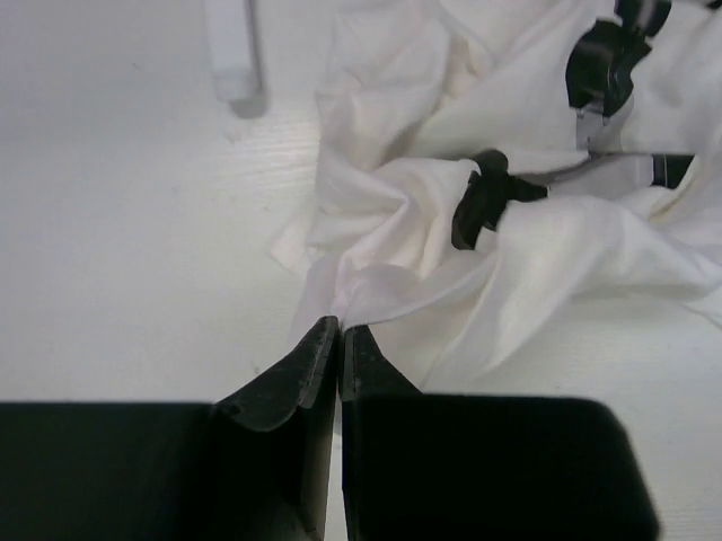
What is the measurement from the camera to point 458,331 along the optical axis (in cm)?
20.9

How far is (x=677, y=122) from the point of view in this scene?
0.928 feet

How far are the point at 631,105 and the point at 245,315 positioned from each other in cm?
30.5

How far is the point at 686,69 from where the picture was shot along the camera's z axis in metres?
0.28

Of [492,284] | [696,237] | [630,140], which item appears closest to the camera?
[492,284]

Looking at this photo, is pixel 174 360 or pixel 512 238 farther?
pixel 174 360

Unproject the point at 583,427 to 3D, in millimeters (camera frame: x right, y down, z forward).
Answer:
(17, 11, 33)

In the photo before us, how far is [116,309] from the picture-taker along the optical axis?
353 millimetres

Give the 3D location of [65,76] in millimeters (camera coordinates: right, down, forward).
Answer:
(-235, -163, 352)

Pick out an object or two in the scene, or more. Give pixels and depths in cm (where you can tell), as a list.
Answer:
- cloth [363,291]
- table [124,225]: 35.0 cm

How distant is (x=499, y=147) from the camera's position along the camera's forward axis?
28.2 cm

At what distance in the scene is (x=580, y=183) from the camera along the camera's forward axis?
28.1 cm

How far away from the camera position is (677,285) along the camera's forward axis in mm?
185

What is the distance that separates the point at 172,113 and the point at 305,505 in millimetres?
347

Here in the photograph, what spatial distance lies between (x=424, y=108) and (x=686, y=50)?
17.0 cm

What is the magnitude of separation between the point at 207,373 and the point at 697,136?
381 millimetres

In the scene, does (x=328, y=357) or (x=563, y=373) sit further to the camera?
(x=563, y=373)

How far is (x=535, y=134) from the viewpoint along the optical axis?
0.28 metres
